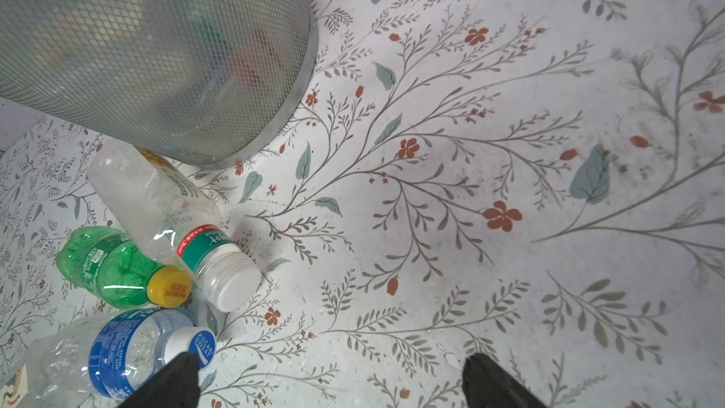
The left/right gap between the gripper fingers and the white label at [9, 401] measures 297 millimetres left.
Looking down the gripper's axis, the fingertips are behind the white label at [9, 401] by 96 millimetres.
